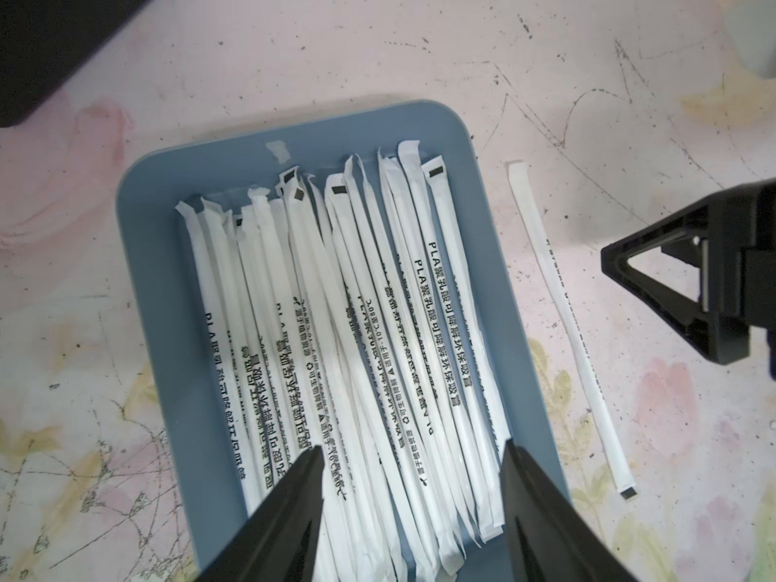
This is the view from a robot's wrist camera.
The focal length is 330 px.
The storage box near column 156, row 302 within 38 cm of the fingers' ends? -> Yes
